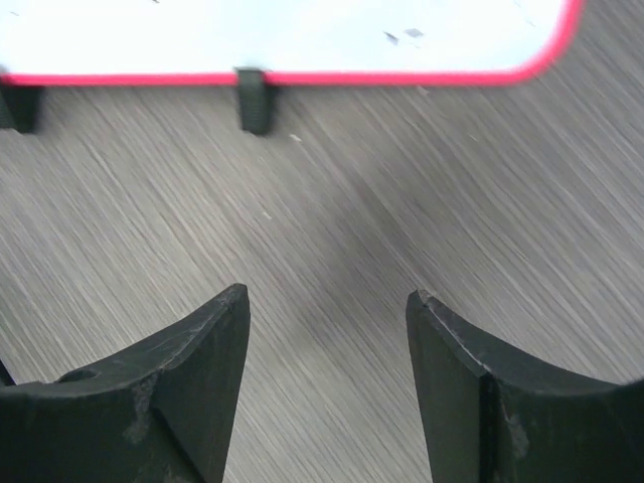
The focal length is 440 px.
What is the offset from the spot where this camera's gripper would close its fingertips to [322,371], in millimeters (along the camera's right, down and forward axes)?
(-1, 50, 84)

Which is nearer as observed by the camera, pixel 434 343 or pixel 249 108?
pixel 434 343

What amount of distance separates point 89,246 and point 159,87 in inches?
3.98

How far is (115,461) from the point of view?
6.1 centimetres

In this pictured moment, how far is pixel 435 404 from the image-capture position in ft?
0.354

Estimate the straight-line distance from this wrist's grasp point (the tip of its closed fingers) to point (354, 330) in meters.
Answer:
0.089

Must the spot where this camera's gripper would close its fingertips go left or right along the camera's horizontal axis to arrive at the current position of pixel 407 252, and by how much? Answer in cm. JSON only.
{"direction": "right", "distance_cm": 4.3}

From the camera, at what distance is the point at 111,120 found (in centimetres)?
25.9

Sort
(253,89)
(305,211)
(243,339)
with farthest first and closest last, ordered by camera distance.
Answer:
(305,211) > (253,89) > (243,339)

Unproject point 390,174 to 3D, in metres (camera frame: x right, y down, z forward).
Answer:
(0.037, -0.036, 0.234)

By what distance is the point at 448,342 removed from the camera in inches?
3.76

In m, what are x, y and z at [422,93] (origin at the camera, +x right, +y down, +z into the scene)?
(0.054, -0.080, 0.234)

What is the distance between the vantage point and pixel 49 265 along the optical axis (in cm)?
25.9

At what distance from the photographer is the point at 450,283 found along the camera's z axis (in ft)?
0.741

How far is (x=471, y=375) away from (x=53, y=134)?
0.911ft

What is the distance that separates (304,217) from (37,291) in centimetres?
16.5

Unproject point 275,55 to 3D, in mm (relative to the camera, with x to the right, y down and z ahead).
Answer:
(-22, -90, 212)

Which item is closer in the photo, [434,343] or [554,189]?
[434,343]

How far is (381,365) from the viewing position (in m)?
0.229

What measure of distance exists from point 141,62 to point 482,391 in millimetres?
223

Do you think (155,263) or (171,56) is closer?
(171,56)

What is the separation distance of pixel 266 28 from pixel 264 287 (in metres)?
0.129

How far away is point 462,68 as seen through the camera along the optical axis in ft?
0.671

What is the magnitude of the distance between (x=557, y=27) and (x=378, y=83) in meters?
0.081

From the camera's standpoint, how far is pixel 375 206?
234 mm

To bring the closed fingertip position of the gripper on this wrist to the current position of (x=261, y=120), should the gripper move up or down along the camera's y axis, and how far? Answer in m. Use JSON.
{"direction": "up", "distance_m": 0.082}

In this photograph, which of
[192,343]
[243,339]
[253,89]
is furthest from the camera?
[253,89]
